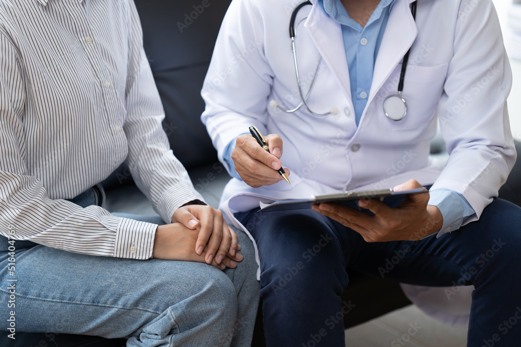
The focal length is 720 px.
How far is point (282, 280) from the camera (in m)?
1.174
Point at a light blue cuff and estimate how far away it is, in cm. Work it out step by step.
Position in the image: (450, 208)
Opposite edges: (439, 188), (459, 226)
Size in the image = sqrt((459 - 439)**2 + (226 - 188)**2) = 43 px
Actual size ~ 7.5 cm
Depth = focal length * actual size / size in the image = 720 * 7.5 / 43 = 125.6 cm
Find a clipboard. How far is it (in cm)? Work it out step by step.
Position in the image: (343, 200)
Opposite edges: (260, 206), (428, 190)
Size in the image = sqrt((428 - 260)**2 + (206 - 190)**2) = 169 px
Actual size ~ 24.7 cm
Depth = focal length * actual size / size in the image = 720 * 24.7 / 169 = 105.2 cm
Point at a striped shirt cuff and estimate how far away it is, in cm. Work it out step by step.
Position in the image: (176, 200)
Opposite edges: (158, 212), (193, 188)
Size in the image = sqrt((193 - 158)**2 + (212 - 188)**2) = 42 px
Actual size ~ 8.2 cm
Depth = focal length * actual size / size in the image = 720 * 8.2 / 42 = 140.6 cm
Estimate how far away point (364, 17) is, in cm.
136.7
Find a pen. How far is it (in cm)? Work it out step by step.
Position in the image: (265, 148)
Opposite edges: (251, 126), (288, 182)
Size in the image = sqrt((288 - 251)**2 + (182 - 126)**2) = 67 px
Actual size ~ 11.9 cm
Depth = focal length * actual size / size in the image = 720 * 11.9 / 67 = 127.9 cm
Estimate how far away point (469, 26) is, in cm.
131.2
